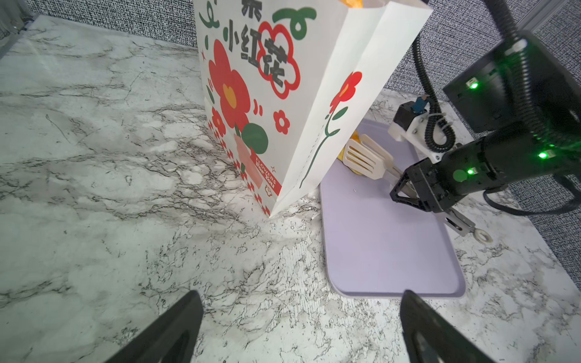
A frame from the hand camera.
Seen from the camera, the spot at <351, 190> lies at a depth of 40.0cm.
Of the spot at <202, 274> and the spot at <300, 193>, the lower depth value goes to the spot at <202, 274>.
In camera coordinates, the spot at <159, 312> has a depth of 23.1cm.
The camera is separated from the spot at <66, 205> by 25.3cm.
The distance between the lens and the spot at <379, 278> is 32.8cm.
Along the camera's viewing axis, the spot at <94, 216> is 25.6cm out.
